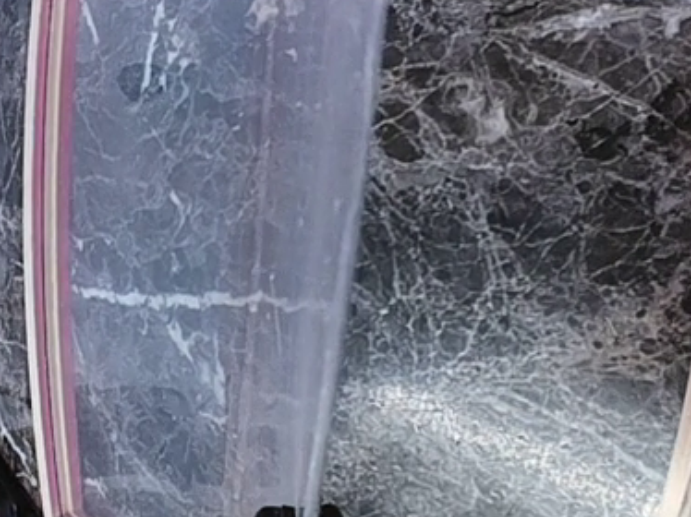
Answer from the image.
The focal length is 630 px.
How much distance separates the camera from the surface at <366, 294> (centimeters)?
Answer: Roughly 17.9 centimetres.
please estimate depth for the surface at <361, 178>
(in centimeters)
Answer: The camera is 17.7 centimetres from the surface at <361, 178>.
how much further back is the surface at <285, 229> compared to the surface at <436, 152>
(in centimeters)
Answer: Around 4.0 centimetres deeper.
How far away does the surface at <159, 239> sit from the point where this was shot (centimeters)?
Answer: Maybe 25.0 centimetres.
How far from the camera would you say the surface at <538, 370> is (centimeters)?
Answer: Maybe 14.5 centimetres.
